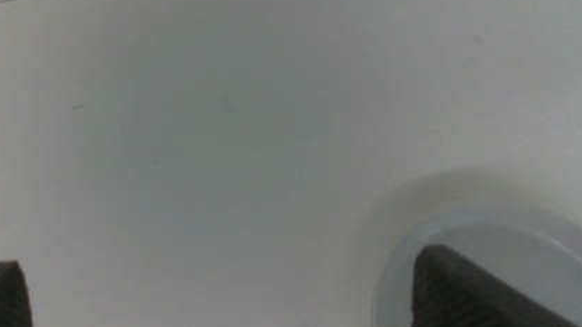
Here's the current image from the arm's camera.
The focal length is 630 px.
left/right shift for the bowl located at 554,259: right by 0.239 metres
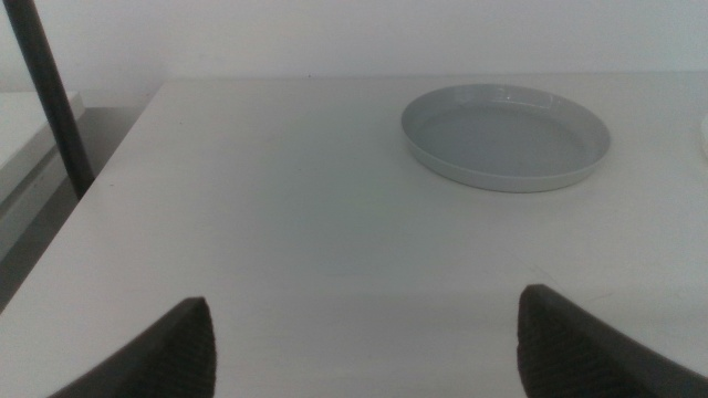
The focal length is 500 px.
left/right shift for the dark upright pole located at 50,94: left by 0.243 metres
